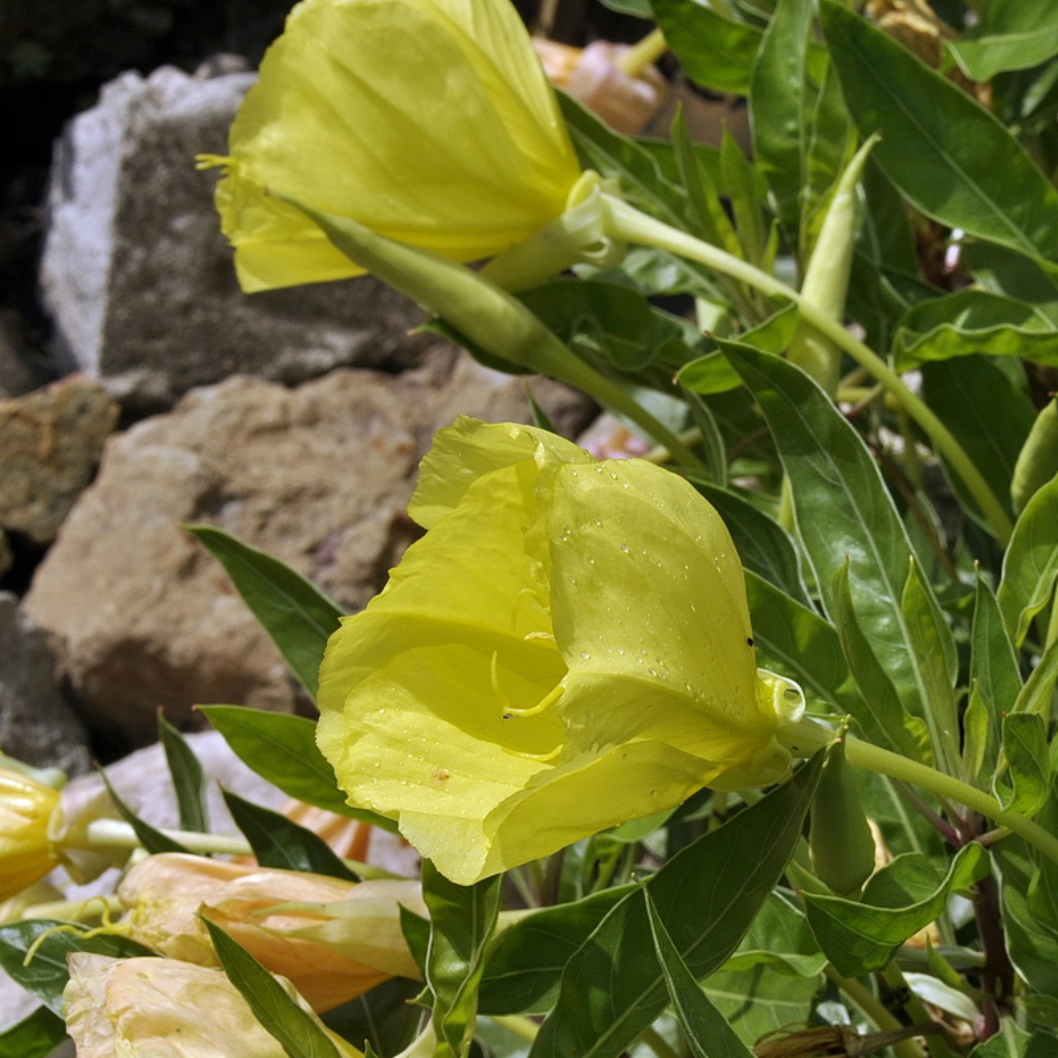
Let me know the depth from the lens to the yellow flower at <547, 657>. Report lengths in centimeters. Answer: 27.4 centimeters
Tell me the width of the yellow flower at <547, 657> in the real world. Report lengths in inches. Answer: 2.1 inches
